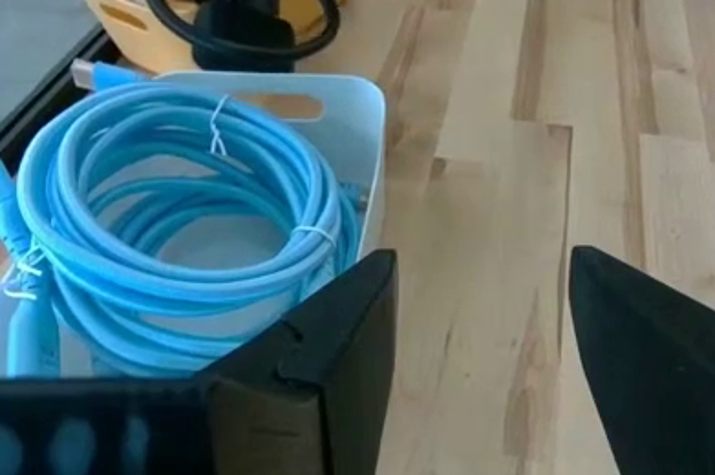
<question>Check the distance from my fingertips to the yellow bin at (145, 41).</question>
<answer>~39.4 centimeters</answer>
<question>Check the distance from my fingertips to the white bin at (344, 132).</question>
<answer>~23.7 centimeters</answer>
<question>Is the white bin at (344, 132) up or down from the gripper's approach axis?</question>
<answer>down</answer>
